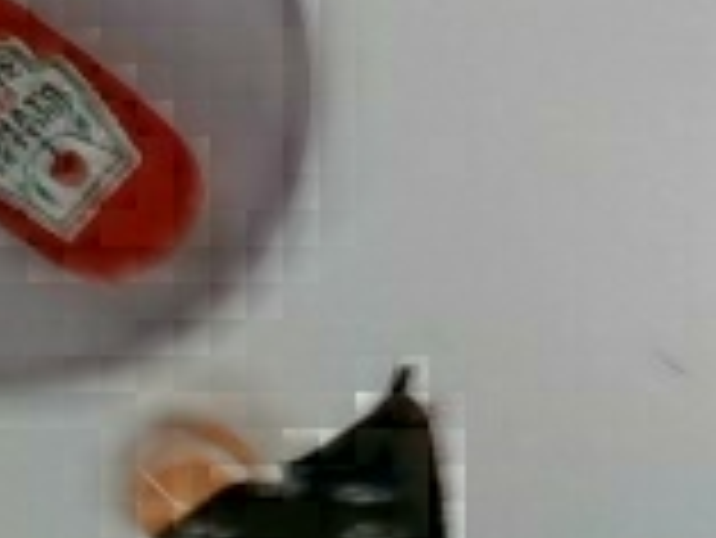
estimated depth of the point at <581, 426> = 0.599 m.
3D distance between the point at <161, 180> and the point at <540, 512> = 0.211 m.
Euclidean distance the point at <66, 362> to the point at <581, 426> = 0.217 m.
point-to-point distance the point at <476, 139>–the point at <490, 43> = 0.041 m.
